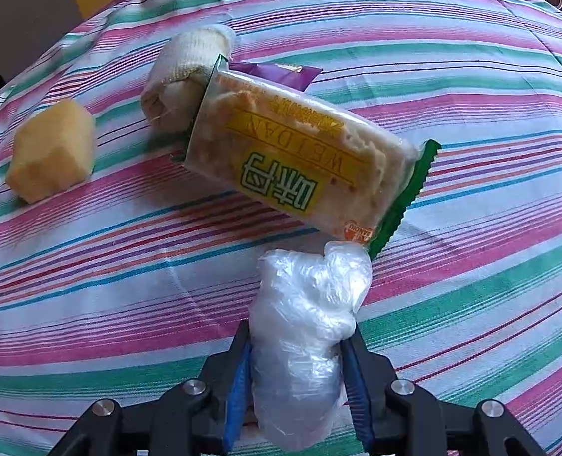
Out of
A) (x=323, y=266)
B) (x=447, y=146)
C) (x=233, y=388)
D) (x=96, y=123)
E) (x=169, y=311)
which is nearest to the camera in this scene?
(x=233, y=388)

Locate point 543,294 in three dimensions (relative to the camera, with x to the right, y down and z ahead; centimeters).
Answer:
(13.8, 3.3, 11.4)

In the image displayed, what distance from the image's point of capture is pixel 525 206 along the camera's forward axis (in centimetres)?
13.6

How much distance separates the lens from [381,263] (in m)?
0.134

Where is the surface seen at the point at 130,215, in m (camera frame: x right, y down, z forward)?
(-0.085, -0.008, 0.159)

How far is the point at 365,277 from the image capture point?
0.365ft

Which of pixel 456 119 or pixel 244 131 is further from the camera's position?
pixel 456 119

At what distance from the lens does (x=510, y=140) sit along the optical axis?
155 millimetres

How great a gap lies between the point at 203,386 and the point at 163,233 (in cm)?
9.6

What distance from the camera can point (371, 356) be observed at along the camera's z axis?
0.086 metres

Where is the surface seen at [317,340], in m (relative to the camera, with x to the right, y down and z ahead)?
(0.012, 0.037, 0.096)

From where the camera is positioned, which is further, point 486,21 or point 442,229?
point 486,21

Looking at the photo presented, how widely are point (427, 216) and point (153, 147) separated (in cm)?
16.3

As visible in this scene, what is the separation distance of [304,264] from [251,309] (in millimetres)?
25

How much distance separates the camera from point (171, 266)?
144 millimetres

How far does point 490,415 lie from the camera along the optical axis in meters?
0.053

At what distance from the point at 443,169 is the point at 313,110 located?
0.274ft

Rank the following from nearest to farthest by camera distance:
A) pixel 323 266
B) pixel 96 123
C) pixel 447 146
1. pixel 323 266
2. pixel 447 146
3. pixel 96 123

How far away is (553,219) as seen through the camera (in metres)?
0.130

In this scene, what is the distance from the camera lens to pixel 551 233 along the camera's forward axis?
127 mm

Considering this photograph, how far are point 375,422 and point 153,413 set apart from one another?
56 millimetres

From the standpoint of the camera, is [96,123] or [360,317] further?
[96,123]

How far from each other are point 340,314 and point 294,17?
244 mm
